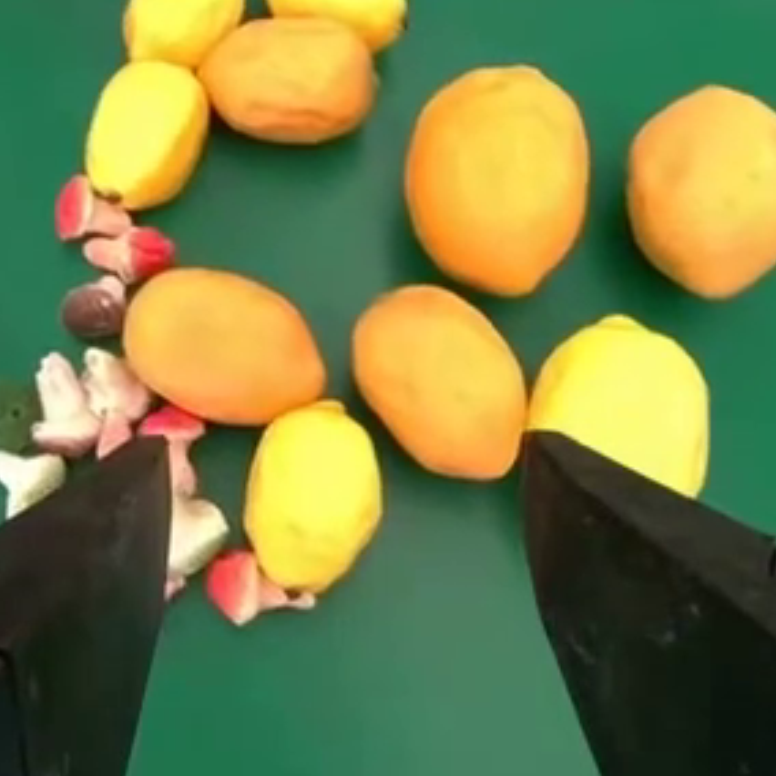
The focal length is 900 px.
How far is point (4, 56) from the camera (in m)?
0.457
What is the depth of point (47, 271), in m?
0.405
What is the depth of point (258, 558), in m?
0.333
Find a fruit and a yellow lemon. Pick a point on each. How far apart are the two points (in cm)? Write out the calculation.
Fruit: at (501, 143), depth ≈ 35.6 cm
Yellow lemon: at (621, 394), depth ≈ 32.5 cm
Offset across the image ≈ 10.4 cm
Depth offset = 35.6 - 32.5 = 3.1 cm
Total distance = sqrt(offset across the image^2 + depth offset^2) = sqrt(10.4^2 + 3.1^2) = 10.9 cm
